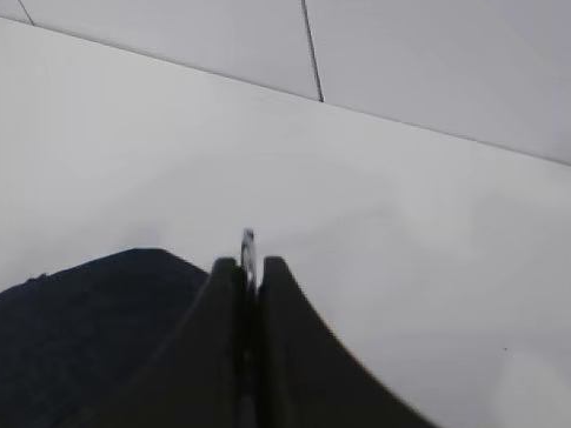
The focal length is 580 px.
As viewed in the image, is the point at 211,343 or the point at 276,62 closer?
the point at 211,343

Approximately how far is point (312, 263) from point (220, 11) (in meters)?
0.227

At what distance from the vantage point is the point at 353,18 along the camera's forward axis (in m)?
0.397

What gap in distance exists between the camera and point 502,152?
1.361 feet

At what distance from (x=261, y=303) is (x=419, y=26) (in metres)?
0.319

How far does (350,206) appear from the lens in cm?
41.1

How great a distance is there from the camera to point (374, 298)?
362 millimetres

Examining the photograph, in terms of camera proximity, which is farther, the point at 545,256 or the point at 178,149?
the point at 178,149

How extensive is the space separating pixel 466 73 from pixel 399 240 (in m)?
0.118

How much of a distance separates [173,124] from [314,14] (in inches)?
6.54

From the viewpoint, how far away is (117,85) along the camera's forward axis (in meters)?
0.562

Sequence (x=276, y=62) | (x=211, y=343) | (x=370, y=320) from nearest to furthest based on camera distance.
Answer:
(x=211, y=343)
(x=370, y=320)
(x=276, y=62)

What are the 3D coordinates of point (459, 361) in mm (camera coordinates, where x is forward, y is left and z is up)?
(328, -94, -80)

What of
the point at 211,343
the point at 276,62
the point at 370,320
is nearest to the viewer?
the point at 211,343

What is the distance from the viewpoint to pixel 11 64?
629 millimetres

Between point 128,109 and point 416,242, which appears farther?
point 128,109

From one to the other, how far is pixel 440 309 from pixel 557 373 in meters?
0.066

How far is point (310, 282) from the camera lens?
0.378 meters

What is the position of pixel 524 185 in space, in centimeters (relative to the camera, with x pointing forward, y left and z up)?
(39.4, -15.8, 2.0)

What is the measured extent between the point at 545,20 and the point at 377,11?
104 mm

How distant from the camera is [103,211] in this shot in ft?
1.491

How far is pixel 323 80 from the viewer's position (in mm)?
463

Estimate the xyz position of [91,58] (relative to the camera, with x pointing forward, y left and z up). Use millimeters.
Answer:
(604, 209, 168)
